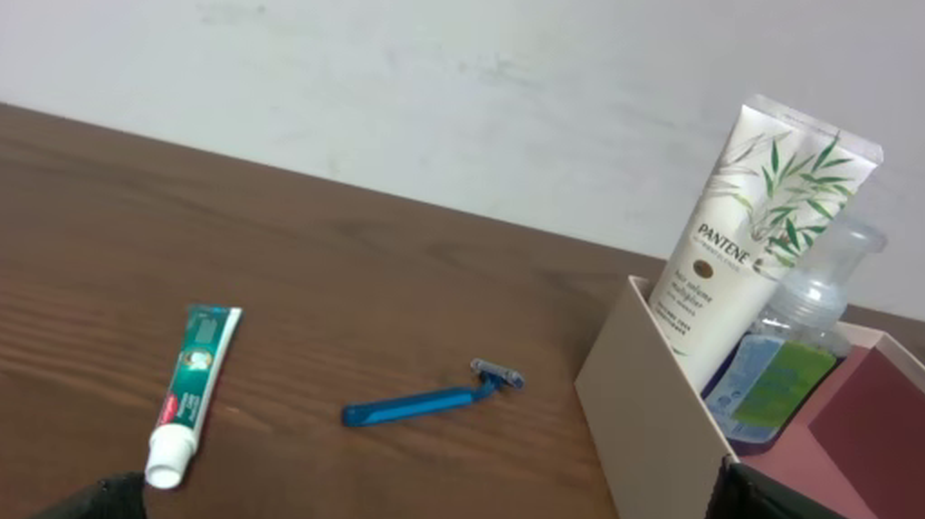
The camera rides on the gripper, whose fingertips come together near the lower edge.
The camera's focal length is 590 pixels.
How far do I shift left or right to line up with the toothpaste tube at (192,395)?
0.112 meters left

